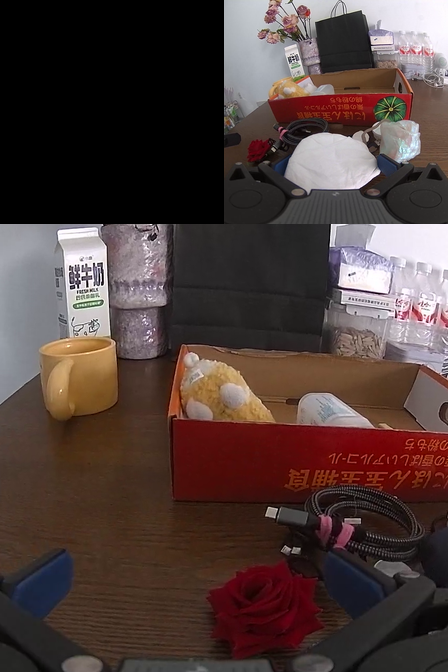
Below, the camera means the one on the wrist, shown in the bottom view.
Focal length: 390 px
- farther from camera: the brown table at column 107, row 499 than the yellow mug at column 80, row 377? (Y/N)
- N
- Estimate depth: the white bottle at column 328, row 412.
- 31.7 cm
- Kindly provide the distance between the yellow mug at column 80, row 377 and the red cardboard box at column 333, row 467.
- 29.3 cm
- Where along the depth axis is the yellow plush at column 222, row 393, counting from the camera?
- 30.2 cm
- Between point column 294, row 608 and point column 303, row 452, which is further from where the shot was taken?
- Point column 303, row 452
- Estimate depth: the red cardboard box at column 333, row 467.
- 29.6 cm
